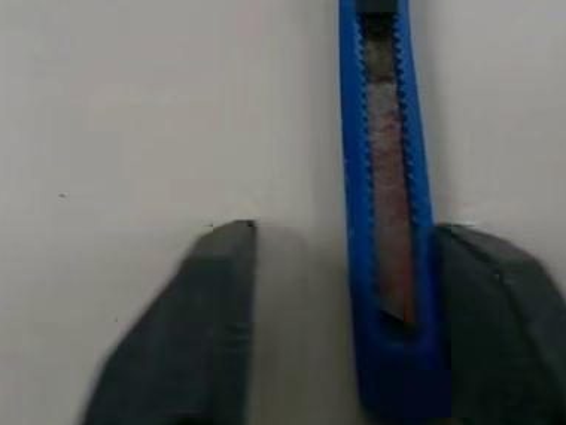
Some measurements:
What depth would a depth sensor at the camera report for the cutter at [382, 114]?
1. 56 mm
2. 107 mm
3. 202 mm
2.

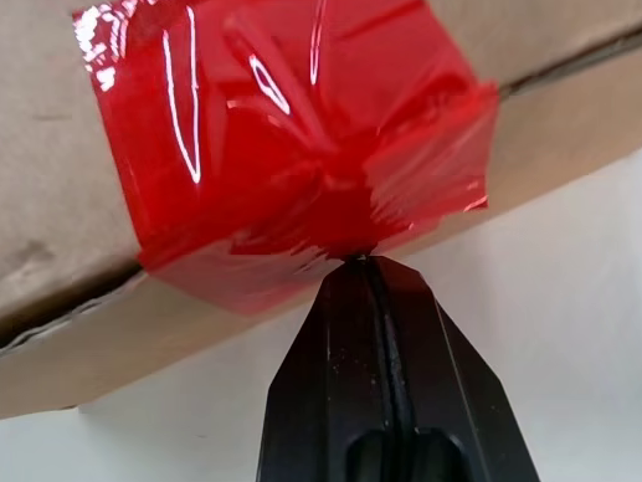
What depth would a depth sensor at the camera report for the red tape at [288, 123]?
1. 57 mm
2. 26 mm
1.

